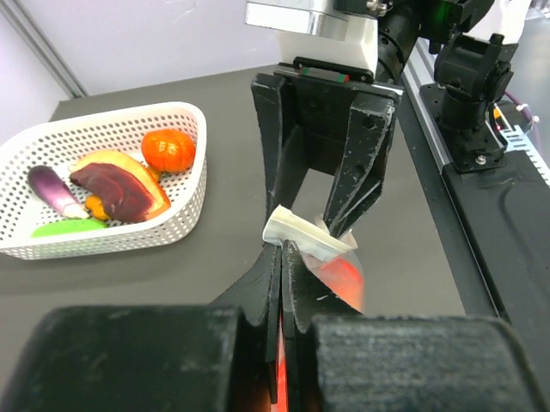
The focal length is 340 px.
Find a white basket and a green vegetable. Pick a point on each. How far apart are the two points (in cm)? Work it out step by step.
White basket: pixel (54, 145), depth ≈ 58.3 cm
Green vegetable: pixel (75, 225), depth ≈ 46.9 cm
Offset across the image ≈ 17.1 cm
Depth offset = 58.3 - 46.9 = 11.4 cm
Distance = √(offset across the image² + depth offset²) = √(17.1² + 11.4²) = 20.6 cm
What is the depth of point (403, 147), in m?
0.53
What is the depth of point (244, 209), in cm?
50.2
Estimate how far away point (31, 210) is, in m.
0.56
